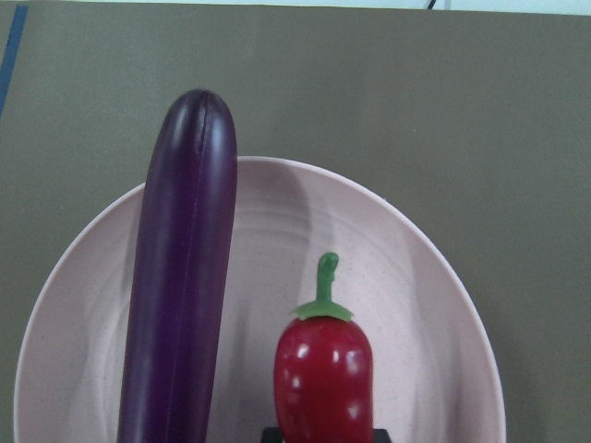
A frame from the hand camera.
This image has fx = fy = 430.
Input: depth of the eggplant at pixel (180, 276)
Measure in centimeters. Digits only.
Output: 16.8
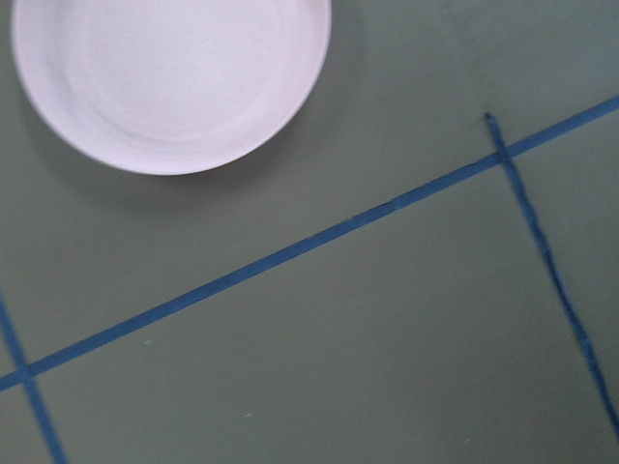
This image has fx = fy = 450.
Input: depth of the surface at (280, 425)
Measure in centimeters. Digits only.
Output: 36.0
